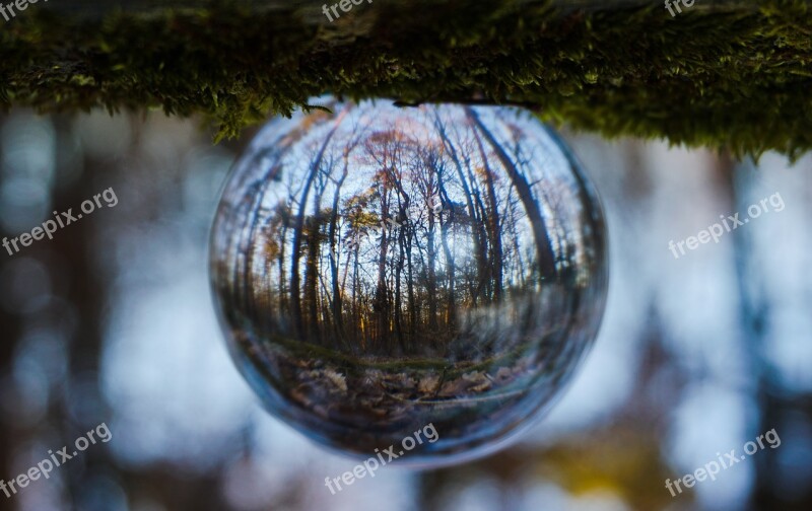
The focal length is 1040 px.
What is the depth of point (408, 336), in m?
0.206
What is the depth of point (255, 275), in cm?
21.6
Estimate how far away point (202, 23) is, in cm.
17.6
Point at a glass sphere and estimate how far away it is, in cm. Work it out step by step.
Pixel: (408, 275)
Edges: (213, 269), (606, 281)
Size in the image = √((606 - 213)² + (281 - 269)²) = 393 px
Real size ≈ 8.0 cm
Depth = focal length · real size / size in the image = 1040 · 8.0 / 393 = 21.2 cm
